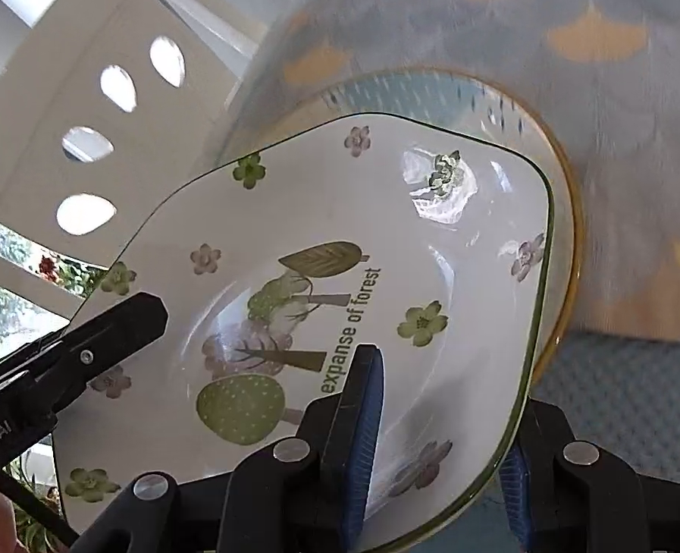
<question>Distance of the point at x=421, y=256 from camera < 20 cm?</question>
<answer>yes</answer>
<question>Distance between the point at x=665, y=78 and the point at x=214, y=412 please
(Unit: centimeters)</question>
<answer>around 26.2 cm</answer>
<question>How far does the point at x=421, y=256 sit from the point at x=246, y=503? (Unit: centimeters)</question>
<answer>around 11.6 cm</answer>
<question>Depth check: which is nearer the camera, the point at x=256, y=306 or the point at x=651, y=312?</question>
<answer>the point at x=651, y=312</answer>
